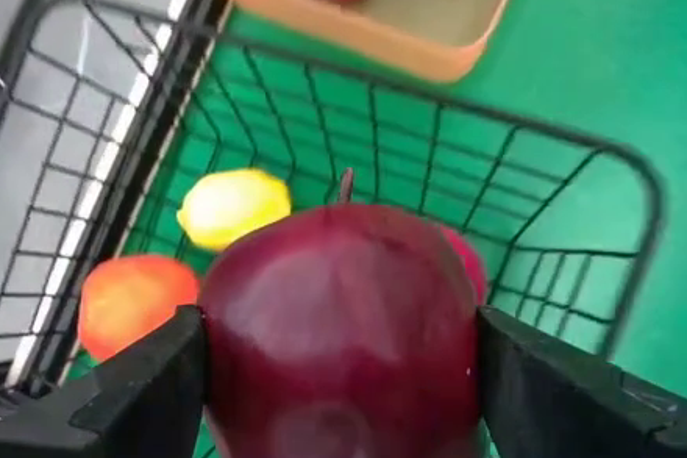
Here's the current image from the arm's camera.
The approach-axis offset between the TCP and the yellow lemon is 0.183 m.
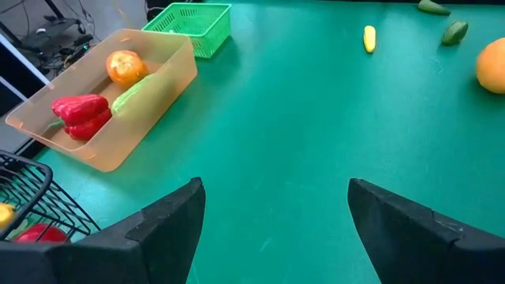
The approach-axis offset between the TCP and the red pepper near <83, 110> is 0.274 m.
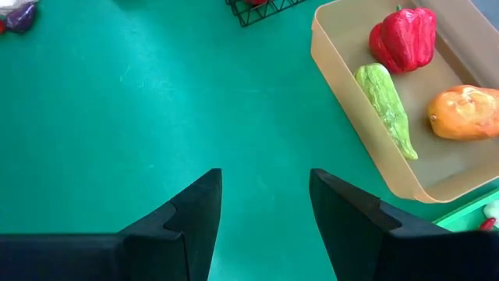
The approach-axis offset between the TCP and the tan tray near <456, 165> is 0.181 m.
